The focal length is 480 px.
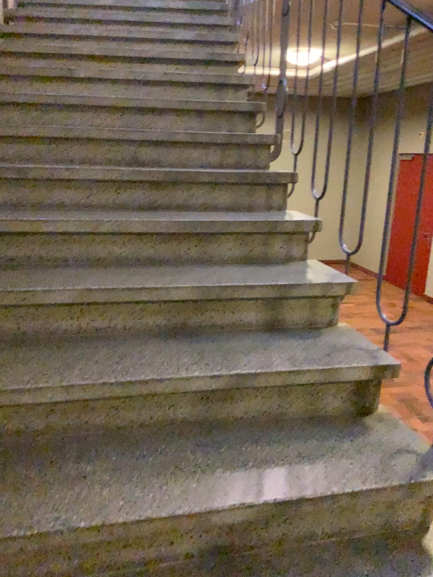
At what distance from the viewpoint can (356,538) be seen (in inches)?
45.3

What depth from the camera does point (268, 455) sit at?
1.20 m

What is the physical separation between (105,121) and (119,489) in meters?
1.81

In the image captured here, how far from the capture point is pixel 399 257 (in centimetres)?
146

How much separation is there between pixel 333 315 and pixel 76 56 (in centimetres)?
234

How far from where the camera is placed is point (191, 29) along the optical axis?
335cm

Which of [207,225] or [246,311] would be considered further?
[207,225]

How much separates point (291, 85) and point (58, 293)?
1.45 meters

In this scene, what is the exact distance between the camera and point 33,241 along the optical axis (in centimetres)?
173

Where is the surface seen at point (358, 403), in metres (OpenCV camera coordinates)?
(0.42, 0.36, 1.42)

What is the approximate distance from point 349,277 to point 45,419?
110 centimetres

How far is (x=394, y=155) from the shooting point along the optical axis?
1.41m

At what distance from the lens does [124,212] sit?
185 cm

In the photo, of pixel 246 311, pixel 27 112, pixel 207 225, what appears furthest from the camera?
pixel 27 112

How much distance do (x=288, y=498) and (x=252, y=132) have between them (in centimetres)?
179

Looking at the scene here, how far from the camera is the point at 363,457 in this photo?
3.94ft

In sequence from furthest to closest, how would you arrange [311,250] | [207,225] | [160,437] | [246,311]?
1. [311,250]
2. [207,225]
3. [246,311]
4. [160,437]

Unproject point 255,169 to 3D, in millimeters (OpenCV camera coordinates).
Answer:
(182, -525, 2223)

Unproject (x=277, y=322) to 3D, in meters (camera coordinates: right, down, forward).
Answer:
(0.21, 0.14, 1.64)

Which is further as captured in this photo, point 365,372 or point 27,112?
point 27,112

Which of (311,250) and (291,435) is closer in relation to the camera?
(291,435)

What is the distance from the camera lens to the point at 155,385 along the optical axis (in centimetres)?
128

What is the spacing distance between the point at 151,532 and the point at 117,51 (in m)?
2.86
